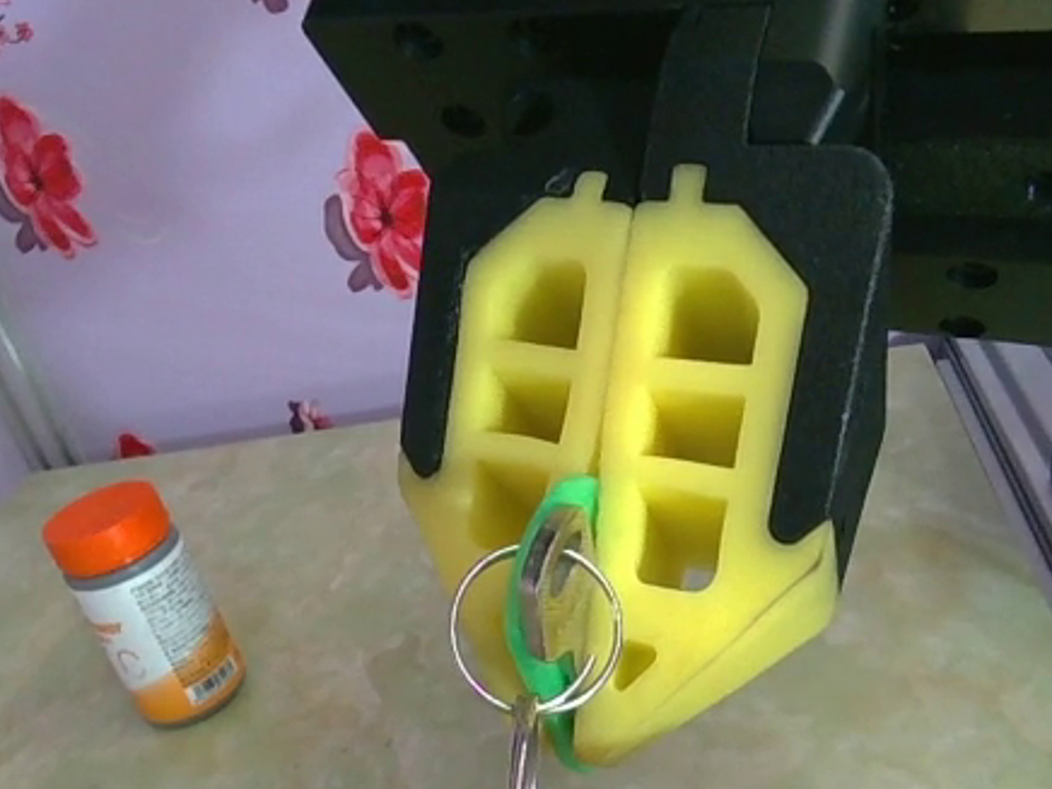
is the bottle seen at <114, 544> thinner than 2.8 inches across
Yes

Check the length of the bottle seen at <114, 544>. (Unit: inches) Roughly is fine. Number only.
4

